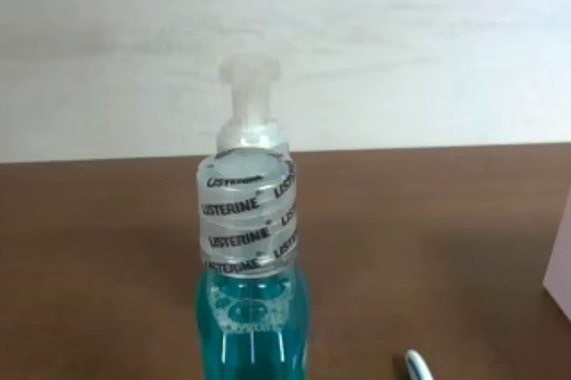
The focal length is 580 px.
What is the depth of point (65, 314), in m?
0.399
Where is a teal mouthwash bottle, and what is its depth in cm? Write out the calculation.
Position in the image: (248, 348)
Edge pixels: (197, 299), (307, 299)
Apparent span = 307 - 197 = 110 px
True span ~ 3.6 cm
Distance = focal length * true span / apparent span = 580 * 3.6 / 110 = 19.0 cm
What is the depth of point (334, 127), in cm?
61.5
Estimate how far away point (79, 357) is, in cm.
36.1
